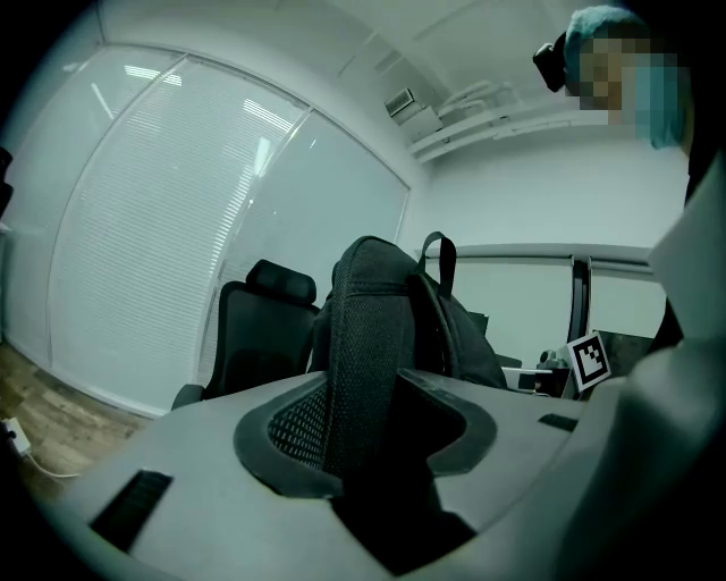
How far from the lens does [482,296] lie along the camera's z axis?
1235 millimetres

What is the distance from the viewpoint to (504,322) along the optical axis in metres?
1.057

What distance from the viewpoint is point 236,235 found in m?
0.819

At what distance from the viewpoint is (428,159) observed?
5.440 feet

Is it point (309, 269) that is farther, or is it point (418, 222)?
point (418, 222)

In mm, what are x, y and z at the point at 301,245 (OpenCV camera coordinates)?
(-402, -286, 1063)

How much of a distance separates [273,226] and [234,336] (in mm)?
665

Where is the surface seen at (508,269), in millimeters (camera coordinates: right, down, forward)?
(1176, -162, 1134)

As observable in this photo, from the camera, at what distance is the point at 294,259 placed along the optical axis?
3.427ft

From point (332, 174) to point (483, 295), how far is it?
1.522 meters

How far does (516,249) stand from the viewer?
1.046 metres

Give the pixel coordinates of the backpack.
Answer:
(397, 312)

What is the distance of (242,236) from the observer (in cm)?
83.9

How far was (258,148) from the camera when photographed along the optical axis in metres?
0.792

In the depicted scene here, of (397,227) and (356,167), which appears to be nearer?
(356,167)

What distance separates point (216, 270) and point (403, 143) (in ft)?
6.970

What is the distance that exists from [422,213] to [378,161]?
2.495 feet

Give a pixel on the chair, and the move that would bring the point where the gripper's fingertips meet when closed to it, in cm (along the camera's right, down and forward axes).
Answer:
(252, 330), offset (-53.4, 14.4, 61.4)

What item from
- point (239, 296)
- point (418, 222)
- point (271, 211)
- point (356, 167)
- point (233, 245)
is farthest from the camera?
point (418, 222)
